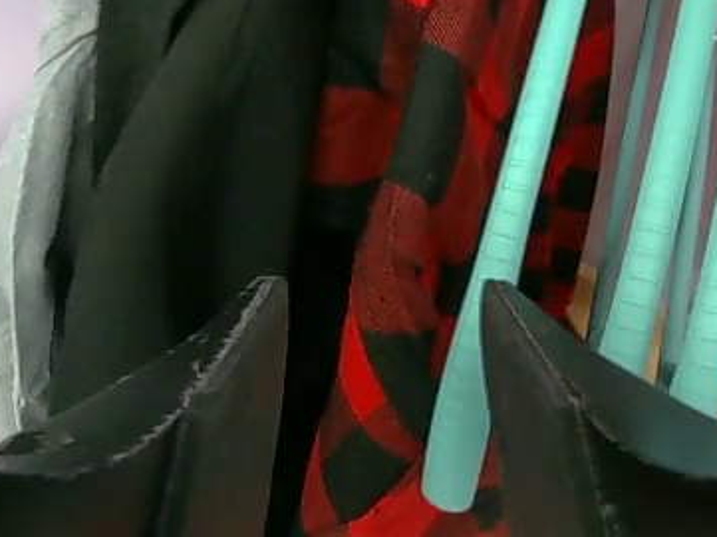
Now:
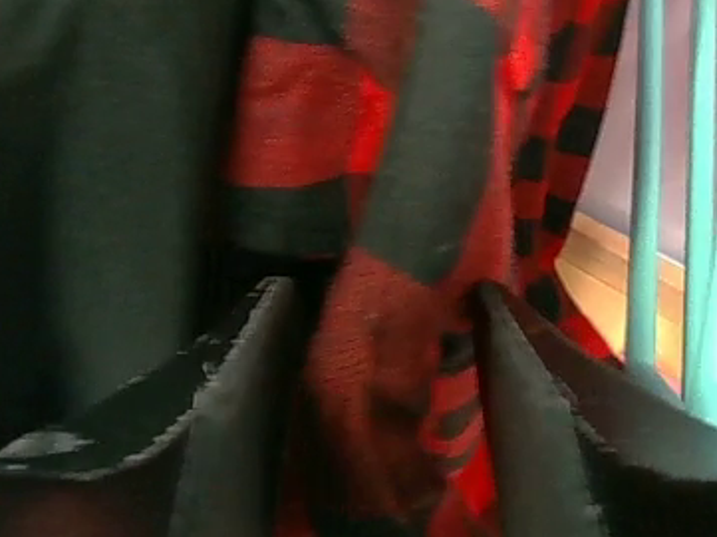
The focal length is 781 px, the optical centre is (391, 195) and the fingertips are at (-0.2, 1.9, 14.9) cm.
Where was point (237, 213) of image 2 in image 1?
[316, 202]
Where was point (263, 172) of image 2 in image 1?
[331, 174]
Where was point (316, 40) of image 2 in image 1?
[362, 86]
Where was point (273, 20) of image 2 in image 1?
[337, 75]
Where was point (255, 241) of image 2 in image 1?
[326, 221]
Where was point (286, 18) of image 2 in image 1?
[345, 74]
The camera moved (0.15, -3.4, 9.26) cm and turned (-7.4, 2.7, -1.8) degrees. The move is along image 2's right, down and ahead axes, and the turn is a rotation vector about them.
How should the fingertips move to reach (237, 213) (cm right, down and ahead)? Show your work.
Same point in image 1: (316, 202)
Lens distortion: small
Without the rotation = (316, 202) rotated by (7.4, -2.7, 1.8) degrees = (279, 97)
Parallax in y = 97 - 213 = -116 px
Pixels from centre = 97 - 195 = -98 px
Depth = (focal length · move down - pixels from centre · move ahead) / parallax = (781 · (-3.4) - (-98) · 9.26) / (-116) = (-2655.4 - (-907.48)) / (-116) = -1747.92 / (-116) = 15.1 cm
Right of the camera = (x - centre x) · depth / focal length = (237 - 391) · 15.1 / 781 = -3.0 cm
Down from the camera = (y - centre y) · depth / focal length = (213 - 195) · 15.1 / 781 = 0.3 cm
Offset = (right, down, depth) - fingertips = (-3.0, 0.3, 15.1) - (-0.2, 1.9, 14.9) = (-2.8, -1.6, 0.2) cm
If I closed now, would that point be between the fingertips? maybe
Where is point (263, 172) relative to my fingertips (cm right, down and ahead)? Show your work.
Same point in image 1: (331, 174)
Lens distortion: small
Without the rotation = (331, 174) rotated by (7.4, -2.7, 1.8) degrees = (295, 69)
Parallax in y = 69 - 172 = -103 px
Pixels from centre = 69 - 195 = -126 px
Depth = (focal length · move down - pixels from centre · move ahead) / parallax = (781 · (-3.4) - (-126) · 9.26) / (-103) = (-2655.4 - (-1166.76)) / (-103) = -1488.64 / (-103) = 14.5 cm
Right of the camera = (x - centre x) · depth / focal length = (263 - 391) · 14.5 / 781 = -2.4 cm
Down from the camera = (y - centre y) · depth / focal length = (172 - 195) · 14.5 / 781 = -0.4 cm
Offset = (right, down, depth) - fingertips = (-2.4, -0.4, 14.5) - (-0.2, 1.9, 14.9) = (-2.2, -2.3, -0.4) cm
If I closed now, would that point be between the fingertips? no
